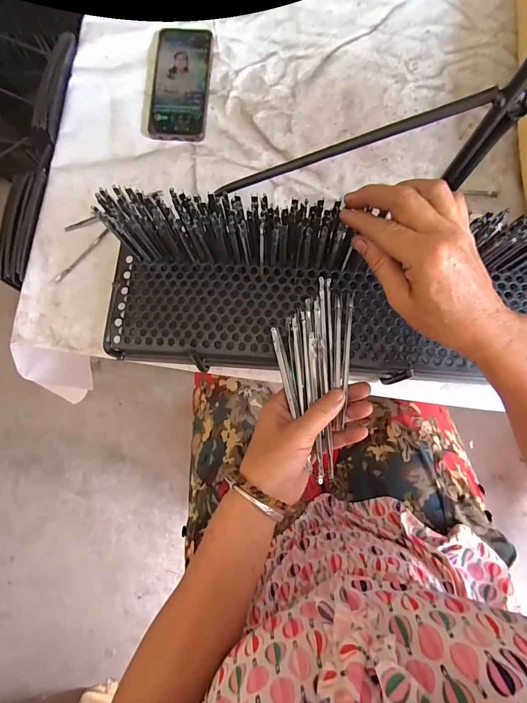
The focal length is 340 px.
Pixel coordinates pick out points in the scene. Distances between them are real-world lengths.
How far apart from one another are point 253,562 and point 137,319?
0.247 m

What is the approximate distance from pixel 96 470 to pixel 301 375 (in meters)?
0.882

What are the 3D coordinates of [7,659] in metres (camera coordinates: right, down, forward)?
(-0.699, 0.841, 0.933)

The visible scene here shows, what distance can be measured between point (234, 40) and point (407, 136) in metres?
0.285

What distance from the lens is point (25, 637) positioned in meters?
0.942

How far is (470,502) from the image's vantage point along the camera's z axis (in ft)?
1.345

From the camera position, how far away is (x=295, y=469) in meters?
0.276

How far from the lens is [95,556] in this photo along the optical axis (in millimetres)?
949

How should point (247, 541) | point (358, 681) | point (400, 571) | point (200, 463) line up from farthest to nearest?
point (200, 463)
point (400, 571)
point (247, 541)
point (358, 681)

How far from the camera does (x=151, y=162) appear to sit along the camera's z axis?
45.3 centimetres

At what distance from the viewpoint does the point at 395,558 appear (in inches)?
14.07

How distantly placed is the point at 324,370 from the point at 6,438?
107.8 centimetres

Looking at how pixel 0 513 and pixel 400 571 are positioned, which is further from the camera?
pixel 0 513

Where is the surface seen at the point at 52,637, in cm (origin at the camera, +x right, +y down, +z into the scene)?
(-57.6, 78.0, 93.0)

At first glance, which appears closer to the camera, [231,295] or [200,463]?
[231,295]

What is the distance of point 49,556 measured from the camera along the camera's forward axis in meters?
0.957

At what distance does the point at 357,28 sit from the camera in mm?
487

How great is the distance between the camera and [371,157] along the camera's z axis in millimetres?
456

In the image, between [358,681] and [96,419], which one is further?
[96,419]

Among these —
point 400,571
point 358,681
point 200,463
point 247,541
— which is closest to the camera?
point 358,681

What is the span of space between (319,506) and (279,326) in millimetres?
272

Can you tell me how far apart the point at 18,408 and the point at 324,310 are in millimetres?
1058

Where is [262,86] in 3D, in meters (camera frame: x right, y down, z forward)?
(-0.001, -0.366, 0.472)
